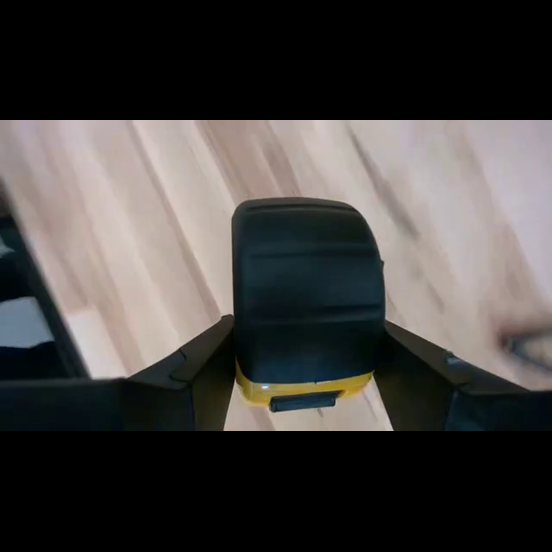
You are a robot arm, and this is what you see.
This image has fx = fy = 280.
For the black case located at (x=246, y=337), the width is 5 centimeters.
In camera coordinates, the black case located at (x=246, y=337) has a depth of 8 centimeters.
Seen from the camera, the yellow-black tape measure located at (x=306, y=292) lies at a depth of 8 centimeters.
